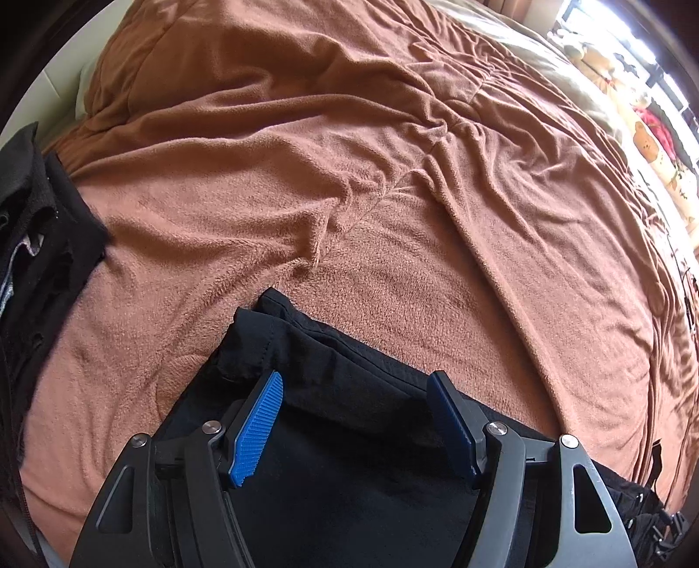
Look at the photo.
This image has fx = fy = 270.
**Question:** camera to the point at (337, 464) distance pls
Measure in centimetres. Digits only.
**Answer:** 10.9

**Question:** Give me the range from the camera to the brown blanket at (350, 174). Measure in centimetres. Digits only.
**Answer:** 16.5

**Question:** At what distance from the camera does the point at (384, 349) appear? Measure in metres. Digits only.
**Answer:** 0.137

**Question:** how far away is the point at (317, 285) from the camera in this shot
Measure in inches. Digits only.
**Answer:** 5.7

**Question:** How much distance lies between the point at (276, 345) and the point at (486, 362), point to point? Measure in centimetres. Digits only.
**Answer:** 11.6

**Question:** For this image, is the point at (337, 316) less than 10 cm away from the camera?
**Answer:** no

